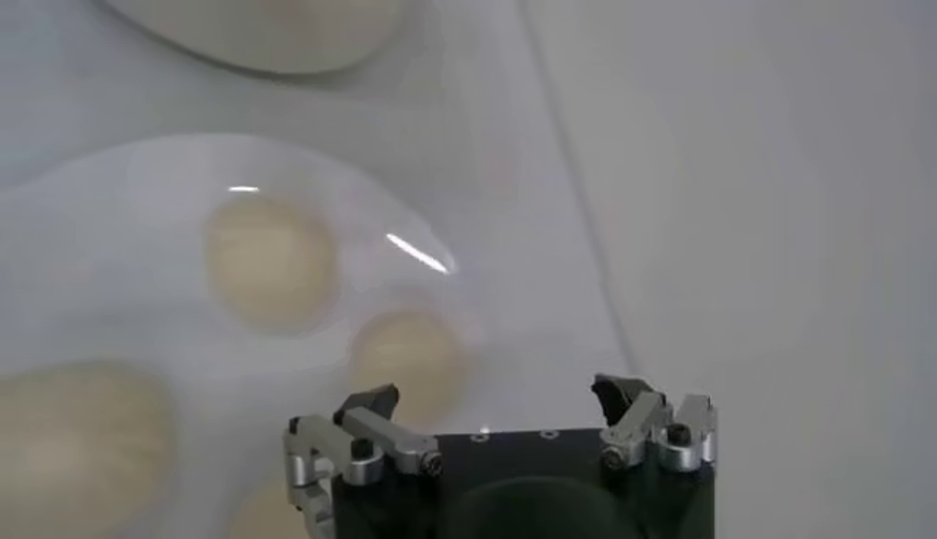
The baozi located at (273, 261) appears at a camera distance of 321 millimetres.
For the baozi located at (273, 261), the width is 90 millimetres.
